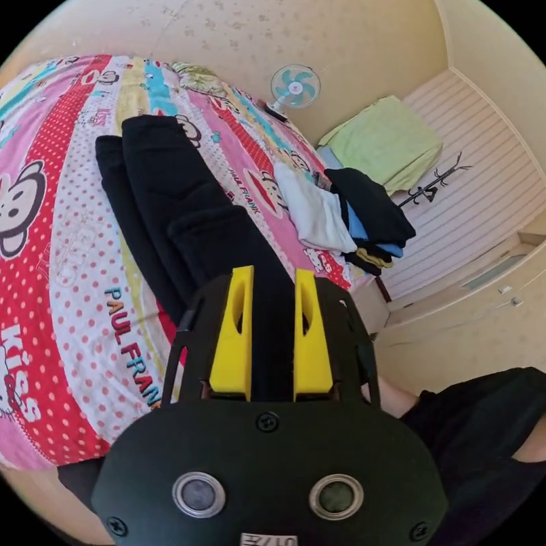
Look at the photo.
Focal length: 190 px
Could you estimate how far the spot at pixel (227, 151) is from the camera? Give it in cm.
51.5 cm

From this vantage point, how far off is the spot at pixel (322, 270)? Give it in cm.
49.8 cm

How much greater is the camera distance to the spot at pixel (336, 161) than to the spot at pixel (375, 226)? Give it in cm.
112.4 cm

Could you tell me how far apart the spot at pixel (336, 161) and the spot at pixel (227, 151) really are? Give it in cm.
160.1 cm

